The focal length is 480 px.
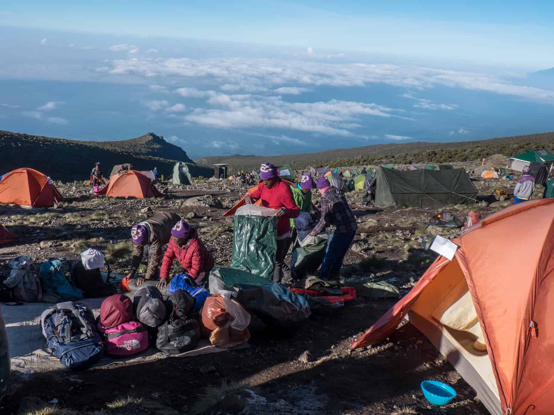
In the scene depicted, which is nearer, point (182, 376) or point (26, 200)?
point (182, 376)

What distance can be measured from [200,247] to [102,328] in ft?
5.37

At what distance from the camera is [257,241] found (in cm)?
672

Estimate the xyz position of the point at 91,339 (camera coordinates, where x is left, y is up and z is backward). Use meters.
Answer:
(1.79, -1.28, -4.60)

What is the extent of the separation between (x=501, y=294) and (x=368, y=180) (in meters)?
19.5

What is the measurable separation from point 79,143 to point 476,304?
62.3 m

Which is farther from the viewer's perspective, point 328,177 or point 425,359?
point 328,177

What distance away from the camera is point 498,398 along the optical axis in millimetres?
4101

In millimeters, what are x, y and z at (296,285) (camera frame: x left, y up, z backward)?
(-288, -1150, -6991)

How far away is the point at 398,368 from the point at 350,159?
2005 inches

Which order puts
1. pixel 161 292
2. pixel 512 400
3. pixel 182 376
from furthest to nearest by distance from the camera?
pixel 161 292, pixel 182 376, pixel 512 400

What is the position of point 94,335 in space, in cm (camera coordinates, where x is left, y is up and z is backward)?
(178, -125, -464)

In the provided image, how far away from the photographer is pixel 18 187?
16.0m

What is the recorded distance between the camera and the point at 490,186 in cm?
2230

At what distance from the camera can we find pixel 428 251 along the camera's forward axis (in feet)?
33.3

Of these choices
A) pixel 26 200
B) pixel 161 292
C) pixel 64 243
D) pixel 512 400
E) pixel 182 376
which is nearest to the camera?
pixel 512 400

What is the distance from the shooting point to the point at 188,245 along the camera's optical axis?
5.99 m

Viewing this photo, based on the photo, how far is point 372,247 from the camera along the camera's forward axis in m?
10.6

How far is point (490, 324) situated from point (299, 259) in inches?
139

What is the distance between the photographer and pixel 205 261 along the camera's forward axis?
6.13 m

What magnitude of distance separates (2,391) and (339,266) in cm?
468

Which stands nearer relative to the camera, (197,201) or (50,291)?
(50,291)

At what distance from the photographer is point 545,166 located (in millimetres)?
20683
